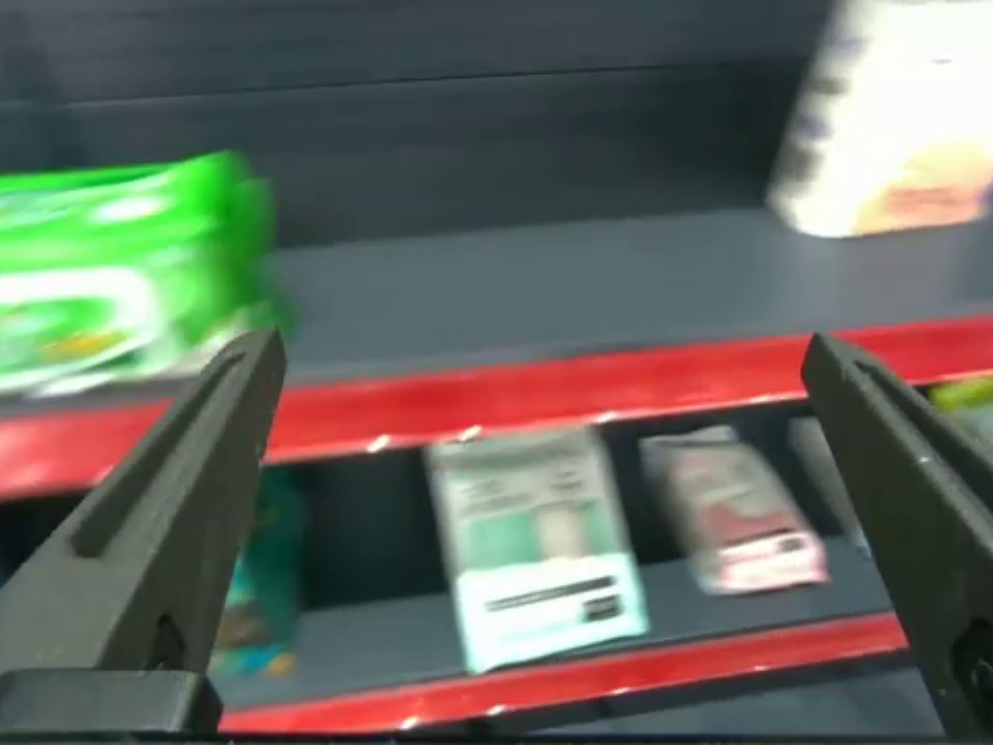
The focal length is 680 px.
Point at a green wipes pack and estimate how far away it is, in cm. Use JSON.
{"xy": [46, 282], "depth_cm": 32.8}
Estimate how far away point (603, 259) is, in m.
0.47
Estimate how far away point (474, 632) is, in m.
0.67
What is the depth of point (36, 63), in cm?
53.1
